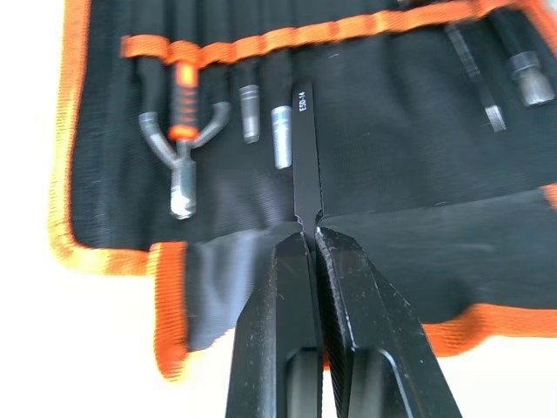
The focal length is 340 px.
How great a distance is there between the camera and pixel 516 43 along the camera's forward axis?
0.142m

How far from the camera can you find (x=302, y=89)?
0.147 metres

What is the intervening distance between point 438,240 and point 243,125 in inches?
3.49

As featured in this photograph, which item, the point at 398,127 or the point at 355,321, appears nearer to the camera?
the point at 355,321

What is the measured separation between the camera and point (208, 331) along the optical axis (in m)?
0.100

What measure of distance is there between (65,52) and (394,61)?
0.140 metres

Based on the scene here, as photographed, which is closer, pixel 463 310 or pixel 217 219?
pixel 463 310

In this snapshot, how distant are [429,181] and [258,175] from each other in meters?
0.066

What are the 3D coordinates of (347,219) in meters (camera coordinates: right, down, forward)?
(0.024, 0.004, 0.117)

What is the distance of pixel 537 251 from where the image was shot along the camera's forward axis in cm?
10.4

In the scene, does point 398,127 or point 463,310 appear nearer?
point 463,310

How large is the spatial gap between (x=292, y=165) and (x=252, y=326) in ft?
0.237

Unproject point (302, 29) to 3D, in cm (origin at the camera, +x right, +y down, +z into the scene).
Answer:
(1.2, -8.1, 15.6)

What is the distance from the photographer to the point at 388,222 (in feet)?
0.385

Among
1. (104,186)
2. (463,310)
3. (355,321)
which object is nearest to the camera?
(355,321)

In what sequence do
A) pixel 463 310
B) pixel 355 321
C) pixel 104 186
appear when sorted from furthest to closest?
pixel 104 186 > pixel 463 310 > pixel 355 321

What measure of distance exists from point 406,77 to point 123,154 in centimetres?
12.1

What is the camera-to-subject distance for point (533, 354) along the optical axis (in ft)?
0.341

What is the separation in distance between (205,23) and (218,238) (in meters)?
0.108

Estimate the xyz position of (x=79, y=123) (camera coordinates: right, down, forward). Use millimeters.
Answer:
(-78, -33, 135)

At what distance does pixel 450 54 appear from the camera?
0.486ft

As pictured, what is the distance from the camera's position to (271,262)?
0.247ft

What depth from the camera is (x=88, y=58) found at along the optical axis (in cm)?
14.5
